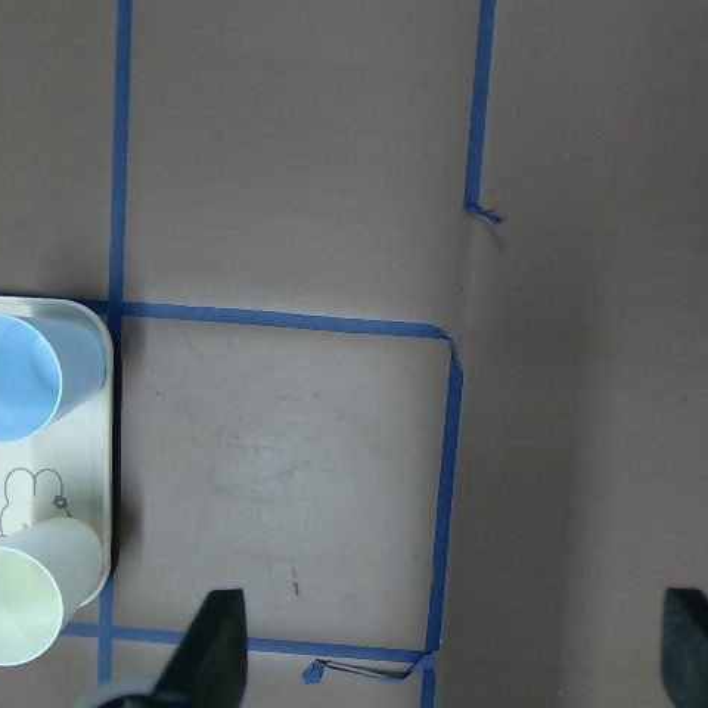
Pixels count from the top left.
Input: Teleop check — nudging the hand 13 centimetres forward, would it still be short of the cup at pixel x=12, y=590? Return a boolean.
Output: True
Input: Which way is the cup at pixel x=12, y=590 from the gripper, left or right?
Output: Left.
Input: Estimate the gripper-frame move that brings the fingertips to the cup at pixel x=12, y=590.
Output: 28.9 centimetres left; 13.9 centimetres down; 29.6 centimetres forward.
